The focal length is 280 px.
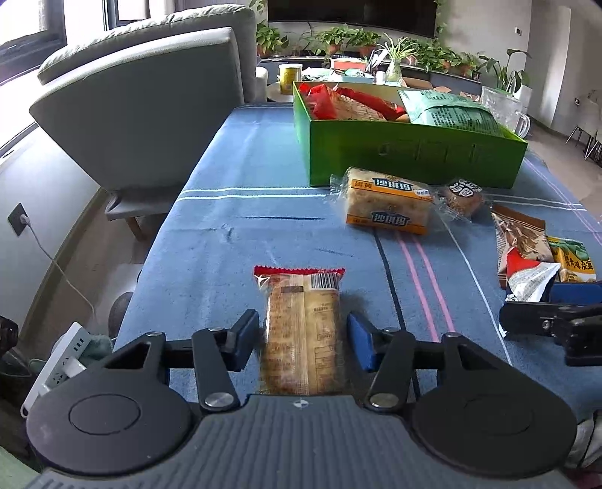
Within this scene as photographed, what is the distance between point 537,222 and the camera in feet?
0.66

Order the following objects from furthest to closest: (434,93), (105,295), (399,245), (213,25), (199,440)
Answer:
1. (105,295)
2. (213,25)
3. (434,93)
4. (399,245)
5. (199,440)

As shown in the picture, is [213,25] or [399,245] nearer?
[399,245]

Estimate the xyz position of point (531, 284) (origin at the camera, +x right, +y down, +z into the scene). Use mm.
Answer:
(151, 21, 138)

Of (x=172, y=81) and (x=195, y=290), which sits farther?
(x=172, y=81)

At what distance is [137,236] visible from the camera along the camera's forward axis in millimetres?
947

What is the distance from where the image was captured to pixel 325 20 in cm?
184.0

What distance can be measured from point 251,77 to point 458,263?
2.205 ft

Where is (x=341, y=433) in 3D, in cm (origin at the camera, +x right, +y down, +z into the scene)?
(0.8, 3.8, 4.9)

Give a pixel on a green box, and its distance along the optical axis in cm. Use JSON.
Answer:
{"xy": [414, 154], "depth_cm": 25.8}

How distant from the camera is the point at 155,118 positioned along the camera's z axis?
0.55 metres

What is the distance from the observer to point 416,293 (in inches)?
6.90

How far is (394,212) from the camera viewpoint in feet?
0.69

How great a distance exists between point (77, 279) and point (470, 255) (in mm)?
1161

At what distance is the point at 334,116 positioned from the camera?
9.95 inches

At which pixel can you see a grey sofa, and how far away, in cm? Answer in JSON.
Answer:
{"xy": [150, 105], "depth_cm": 50.8}

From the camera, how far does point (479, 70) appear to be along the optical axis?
2025mm

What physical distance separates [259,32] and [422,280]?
96.28 inches

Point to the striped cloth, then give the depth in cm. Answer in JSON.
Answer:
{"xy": [244, 225], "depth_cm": 22.6}

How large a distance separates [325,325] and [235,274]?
3.29 inches
